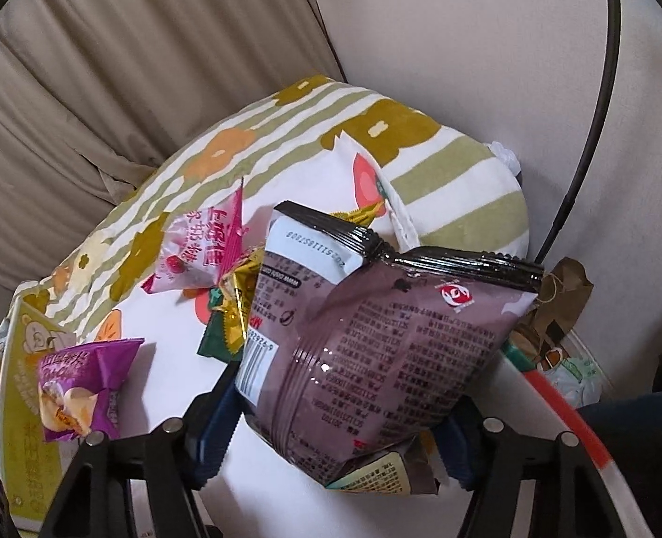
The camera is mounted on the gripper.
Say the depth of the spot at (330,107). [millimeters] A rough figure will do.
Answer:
704 mm
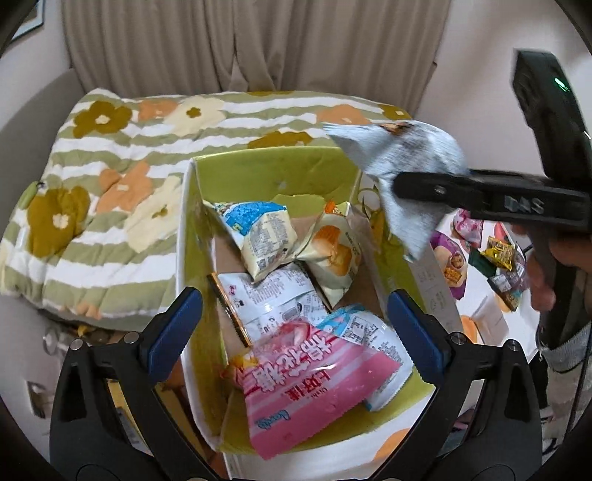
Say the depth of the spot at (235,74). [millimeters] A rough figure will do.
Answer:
906 mm
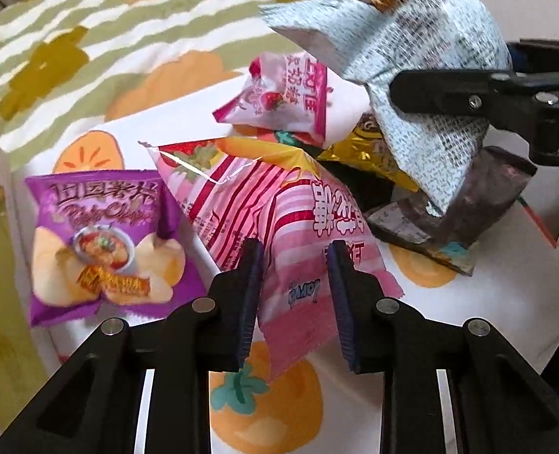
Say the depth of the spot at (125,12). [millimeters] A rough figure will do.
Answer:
549 mm
